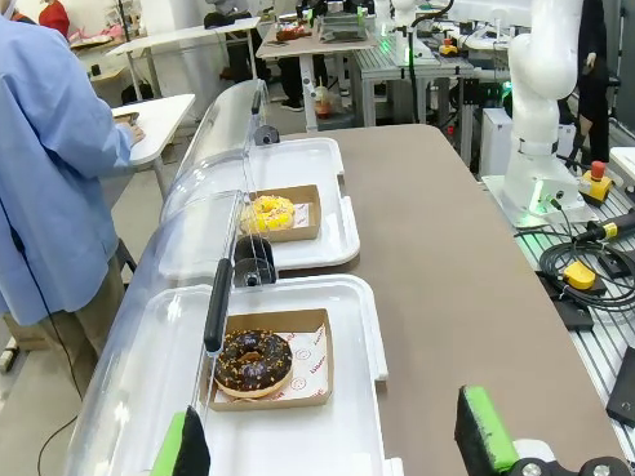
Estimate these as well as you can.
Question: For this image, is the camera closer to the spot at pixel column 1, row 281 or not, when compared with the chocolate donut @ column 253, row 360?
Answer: No

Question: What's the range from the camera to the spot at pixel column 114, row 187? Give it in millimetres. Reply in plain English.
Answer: In camera coordinates, the spot at pixel column 114, row 187 has a depth of 2833 mm.

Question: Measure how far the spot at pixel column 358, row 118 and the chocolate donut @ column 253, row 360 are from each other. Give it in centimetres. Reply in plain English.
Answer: As the crow flies, the spot at pixel column 358, row 118 to the chocolate donut @ column 253, row 360 is 253.7 cm.

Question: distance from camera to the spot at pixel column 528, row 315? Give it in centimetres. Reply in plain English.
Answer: The spot at pixel column 528, row 315 lies at roughly 56.8 cm from the camera.

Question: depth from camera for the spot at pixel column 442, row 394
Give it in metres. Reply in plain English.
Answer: Seen from the camera, the spot at pixel column 442, row 394 lies at a depth of 0.481 m.

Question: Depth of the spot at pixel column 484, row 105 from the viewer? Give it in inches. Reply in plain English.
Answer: The spot at pixel column 484, row 105 has a depth from the camera of 100.7 in.

